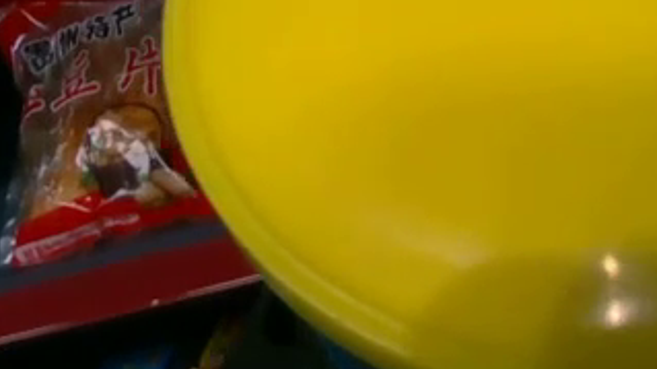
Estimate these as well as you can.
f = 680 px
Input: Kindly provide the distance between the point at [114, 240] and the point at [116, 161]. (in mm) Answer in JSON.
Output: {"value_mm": 60}
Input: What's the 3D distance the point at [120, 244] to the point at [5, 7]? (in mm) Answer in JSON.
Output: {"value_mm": 244}
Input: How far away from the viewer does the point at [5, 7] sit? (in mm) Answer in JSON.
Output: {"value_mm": 631}
